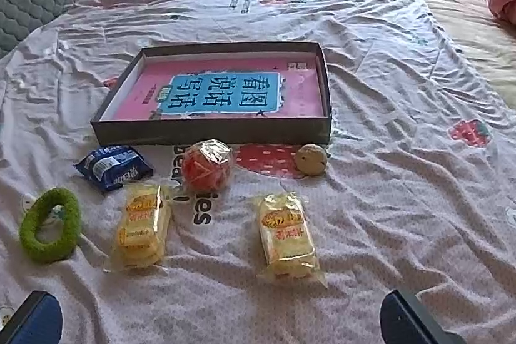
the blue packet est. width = 2.7 inches
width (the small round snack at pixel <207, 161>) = 2.0 inches
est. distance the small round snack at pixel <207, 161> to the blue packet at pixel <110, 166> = 4.8 inches
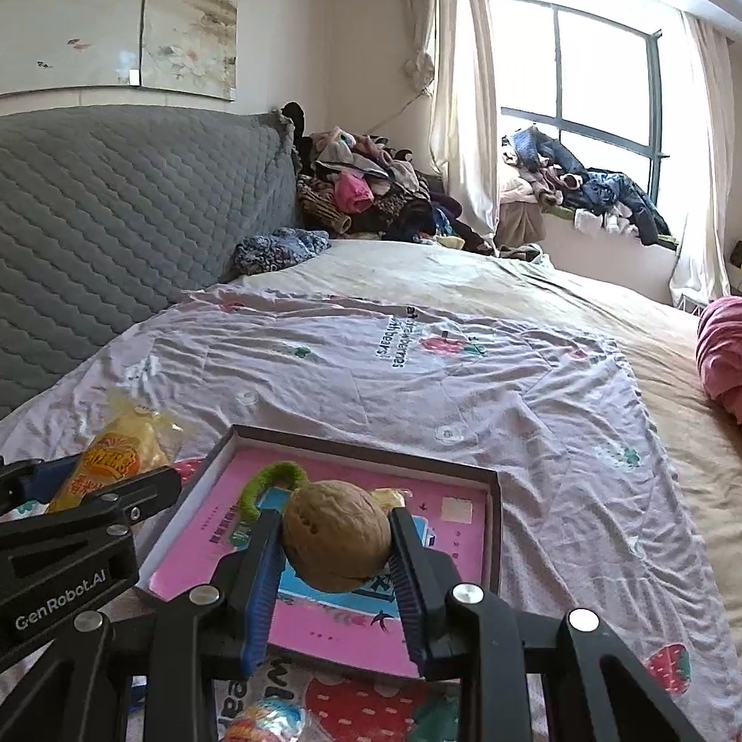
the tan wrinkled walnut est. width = 1.2 inches
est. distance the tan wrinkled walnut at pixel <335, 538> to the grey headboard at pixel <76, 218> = 35.0 inches
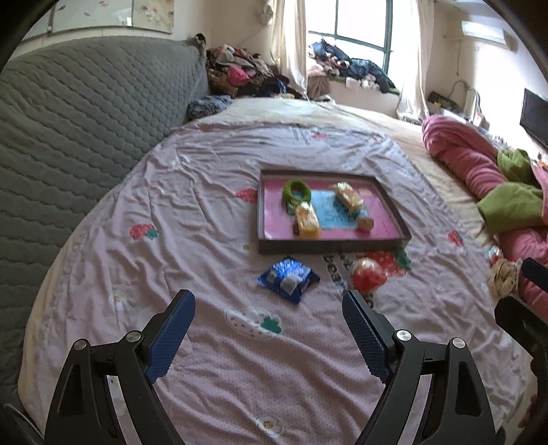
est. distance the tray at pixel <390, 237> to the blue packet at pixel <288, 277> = 9.8 inches
